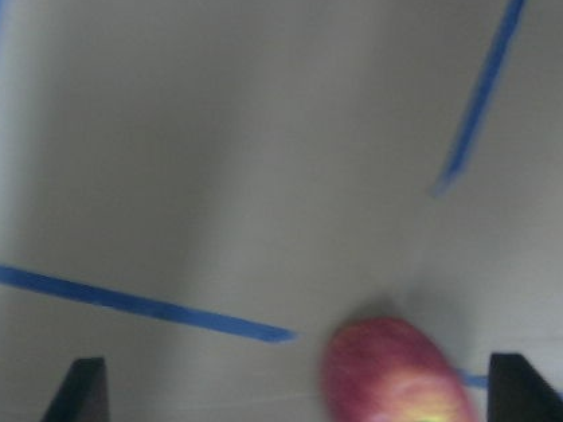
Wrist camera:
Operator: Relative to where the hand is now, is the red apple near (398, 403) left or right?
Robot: Going by the photo, right.
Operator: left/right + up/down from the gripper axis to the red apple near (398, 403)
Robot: Move the gripper 5.8 centimeters right and 7.9 centimeters down.
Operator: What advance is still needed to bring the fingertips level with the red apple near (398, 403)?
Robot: 12.5 centimeters or so.
